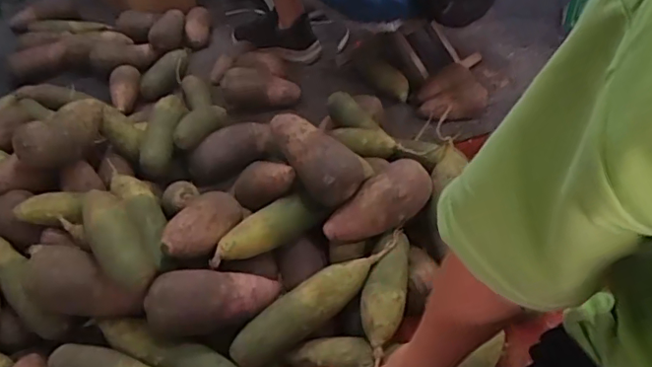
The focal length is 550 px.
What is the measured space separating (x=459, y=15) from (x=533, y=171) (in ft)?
2.830

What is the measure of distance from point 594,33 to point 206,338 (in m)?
0.575

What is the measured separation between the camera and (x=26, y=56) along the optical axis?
1.332 m

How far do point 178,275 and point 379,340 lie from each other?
26.1 centimetres

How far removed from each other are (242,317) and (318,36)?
0.885 meters

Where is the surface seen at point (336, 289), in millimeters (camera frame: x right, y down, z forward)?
(14, 140, 726)

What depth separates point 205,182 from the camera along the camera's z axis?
1.036 metres

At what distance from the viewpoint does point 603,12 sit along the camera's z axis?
20.7 centimetres

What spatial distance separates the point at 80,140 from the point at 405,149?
20.68 inches

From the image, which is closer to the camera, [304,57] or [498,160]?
[498,160]

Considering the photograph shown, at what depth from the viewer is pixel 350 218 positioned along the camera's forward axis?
2.437ft

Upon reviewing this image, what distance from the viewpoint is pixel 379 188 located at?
0.750 metres

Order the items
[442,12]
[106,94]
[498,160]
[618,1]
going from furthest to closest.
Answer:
[106,94] → [442,12] → [498,160] → [618,1]

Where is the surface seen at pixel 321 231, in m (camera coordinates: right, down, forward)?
(-0.006, 0.067, 0.776)

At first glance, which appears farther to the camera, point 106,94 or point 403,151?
point 106,94

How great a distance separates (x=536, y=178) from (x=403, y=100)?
0.950 metres

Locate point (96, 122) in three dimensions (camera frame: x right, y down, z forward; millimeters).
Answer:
(-393, -104, 942)

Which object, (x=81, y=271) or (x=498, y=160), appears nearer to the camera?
(x=498, y=160)

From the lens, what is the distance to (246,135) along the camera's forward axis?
1.038 m

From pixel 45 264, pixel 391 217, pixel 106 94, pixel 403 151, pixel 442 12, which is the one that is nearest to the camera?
pixel 45 264

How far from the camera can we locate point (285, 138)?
78.5cm

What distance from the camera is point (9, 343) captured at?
2.464 ft

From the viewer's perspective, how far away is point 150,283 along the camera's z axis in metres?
0.677
